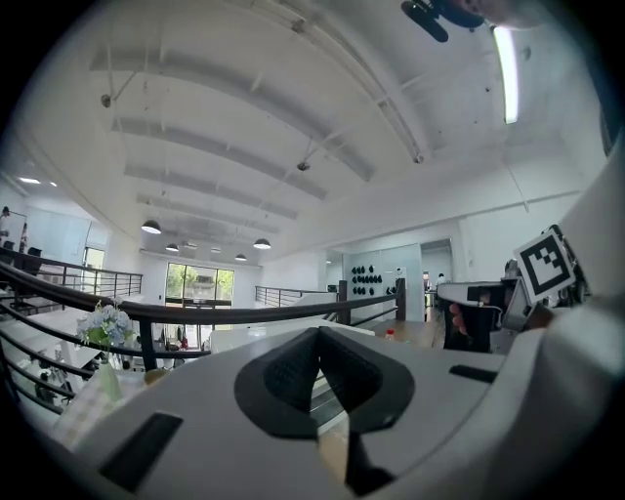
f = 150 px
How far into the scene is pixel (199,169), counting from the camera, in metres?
2.759
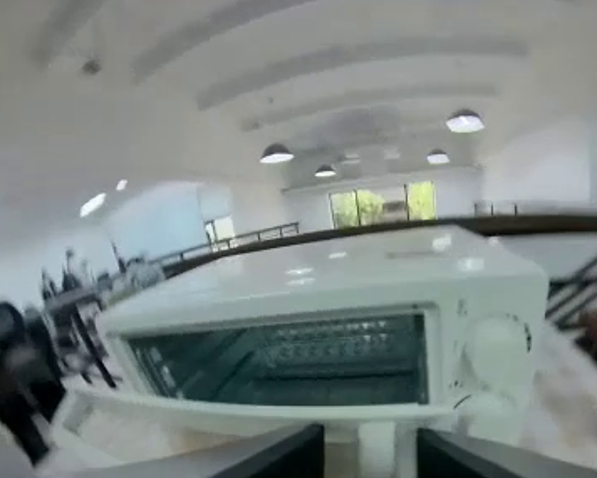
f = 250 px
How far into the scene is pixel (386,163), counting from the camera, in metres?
6.280
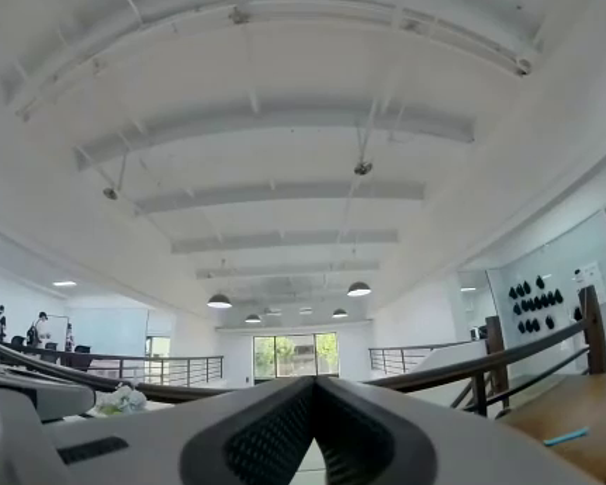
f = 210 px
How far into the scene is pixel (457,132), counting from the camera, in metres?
2.253
